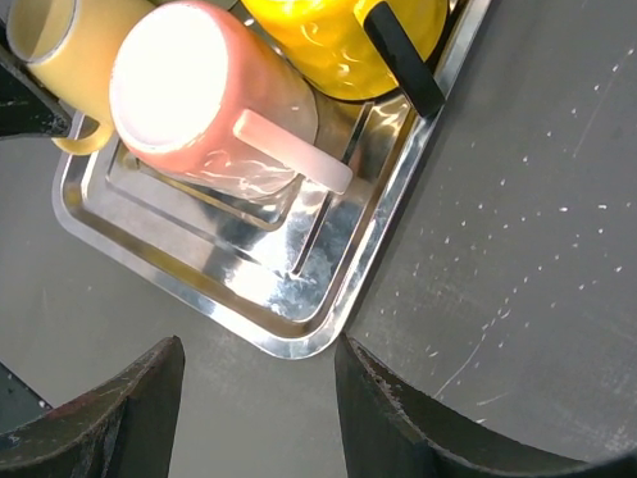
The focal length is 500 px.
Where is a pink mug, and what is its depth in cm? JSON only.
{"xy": [210, 108], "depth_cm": 22.7}
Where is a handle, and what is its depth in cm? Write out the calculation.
Location: (253, 128)
Opposite edges: (237, 120), (349, 183)
Span in pixels = √((349 - 237)² + (183 - 120)²) = 129 px
Real span ≈ 6.5 cm
Depth = focal length · real span / span in pixels = 500 · 6.5 / 129 = 25.2 cm
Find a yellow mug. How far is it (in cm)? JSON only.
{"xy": [71, 19], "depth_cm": 25.5}
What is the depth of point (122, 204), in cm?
36.9
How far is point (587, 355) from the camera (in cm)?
23.3
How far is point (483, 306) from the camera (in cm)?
25.5
